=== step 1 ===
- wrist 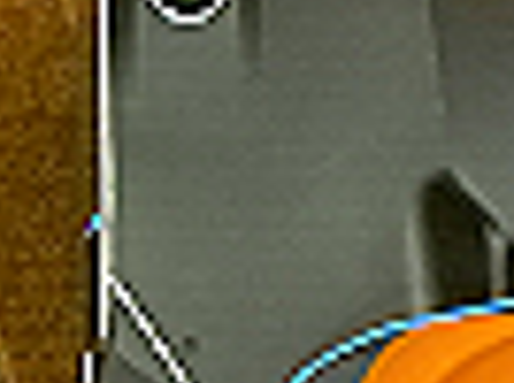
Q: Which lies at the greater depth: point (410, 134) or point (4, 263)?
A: point (4, 263)
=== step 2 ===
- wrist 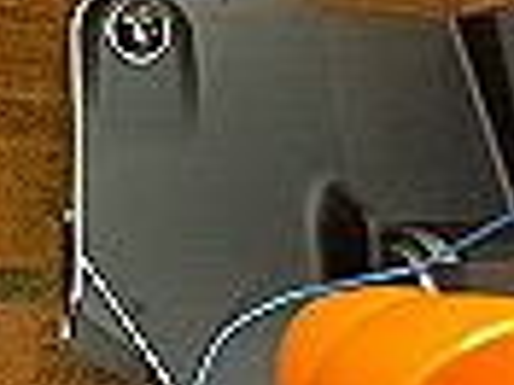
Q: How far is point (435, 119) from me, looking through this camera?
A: 56.2 centimeters
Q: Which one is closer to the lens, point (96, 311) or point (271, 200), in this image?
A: point (96, 311)
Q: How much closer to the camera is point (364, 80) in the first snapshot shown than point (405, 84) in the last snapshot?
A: 9.5 centimeters
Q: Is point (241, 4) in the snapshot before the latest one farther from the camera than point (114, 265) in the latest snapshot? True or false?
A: true
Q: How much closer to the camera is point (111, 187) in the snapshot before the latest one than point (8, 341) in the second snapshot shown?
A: 20.4 centimeters
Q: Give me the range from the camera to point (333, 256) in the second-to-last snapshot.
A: 43.0 centimeters
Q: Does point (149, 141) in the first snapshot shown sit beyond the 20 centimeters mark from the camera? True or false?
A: true
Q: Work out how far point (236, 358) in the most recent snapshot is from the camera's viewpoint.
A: 40.2 centimeters
